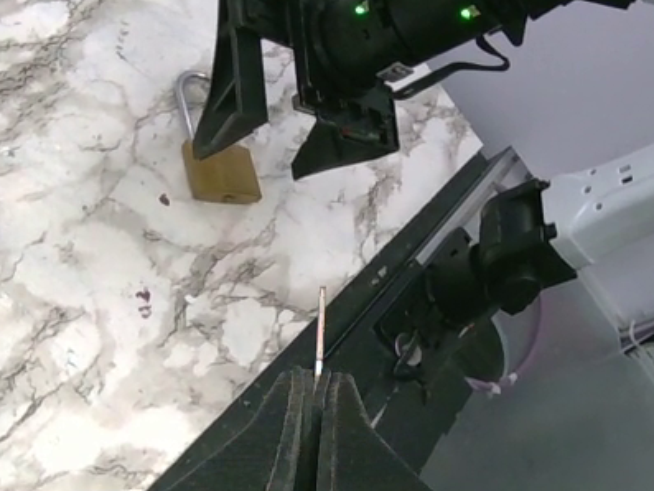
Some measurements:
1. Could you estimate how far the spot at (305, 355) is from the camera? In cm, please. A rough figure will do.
Approx. 49 cm
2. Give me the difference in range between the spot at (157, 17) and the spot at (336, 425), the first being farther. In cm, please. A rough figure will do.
Approx. 45 cm
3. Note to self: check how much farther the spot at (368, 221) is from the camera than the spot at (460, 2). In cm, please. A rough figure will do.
Approx. 27 cm
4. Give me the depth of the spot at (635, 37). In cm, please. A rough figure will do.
Approx. 71 cm
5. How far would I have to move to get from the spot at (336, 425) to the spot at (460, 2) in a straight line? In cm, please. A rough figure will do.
Approx. 29 cm
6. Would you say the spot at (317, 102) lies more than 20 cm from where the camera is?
Yes
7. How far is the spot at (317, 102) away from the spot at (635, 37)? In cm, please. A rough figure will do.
Approx. 49 cm
